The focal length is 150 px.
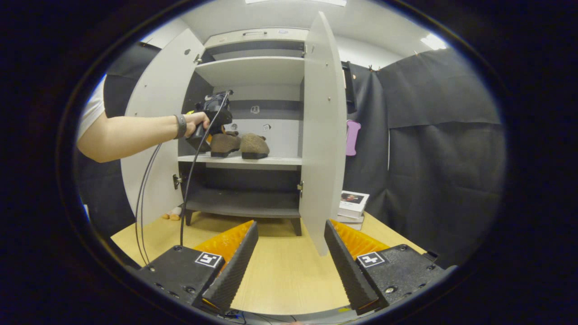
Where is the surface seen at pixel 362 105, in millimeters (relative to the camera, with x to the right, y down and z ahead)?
(573, -539, 938)

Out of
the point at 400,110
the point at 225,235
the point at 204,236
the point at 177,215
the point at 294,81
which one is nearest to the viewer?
the point at 225,235

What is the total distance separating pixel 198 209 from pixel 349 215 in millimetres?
609

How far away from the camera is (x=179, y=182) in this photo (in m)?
0.411

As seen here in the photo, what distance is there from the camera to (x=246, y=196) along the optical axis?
0.565 m

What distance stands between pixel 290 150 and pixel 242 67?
51.2cm

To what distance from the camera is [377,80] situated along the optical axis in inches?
34.99

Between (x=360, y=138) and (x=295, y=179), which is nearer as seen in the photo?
(x=295, y=179)

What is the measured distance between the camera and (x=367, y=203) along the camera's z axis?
1.047m

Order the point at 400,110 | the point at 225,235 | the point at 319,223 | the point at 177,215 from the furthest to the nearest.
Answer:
the point at 400,110 > the point at 177,215 > the point at 319,223 > the point at 225,235

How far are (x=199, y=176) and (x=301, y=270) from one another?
605 mm

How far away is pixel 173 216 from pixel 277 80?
879 mm

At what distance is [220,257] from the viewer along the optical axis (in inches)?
2.66

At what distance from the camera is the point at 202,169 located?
24.25 inches

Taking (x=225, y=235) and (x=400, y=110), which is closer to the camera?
(x=225, y=235)

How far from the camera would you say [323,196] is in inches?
10.31

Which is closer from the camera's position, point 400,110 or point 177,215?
point 177,215

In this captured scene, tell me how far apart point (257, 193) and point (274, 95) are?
56.1cm

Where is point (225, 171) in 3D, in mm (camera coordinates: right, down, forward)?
(-318, 31, 660)

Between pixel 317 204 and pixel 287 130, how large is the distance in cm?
50.7

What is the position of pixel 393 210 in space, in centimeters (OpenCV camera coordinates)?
(84.8, 41.1, 90.5)

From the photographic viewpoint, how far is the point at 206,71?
42.0 centimetres

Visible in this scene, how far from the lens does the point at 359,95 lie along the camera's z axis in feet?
3.028
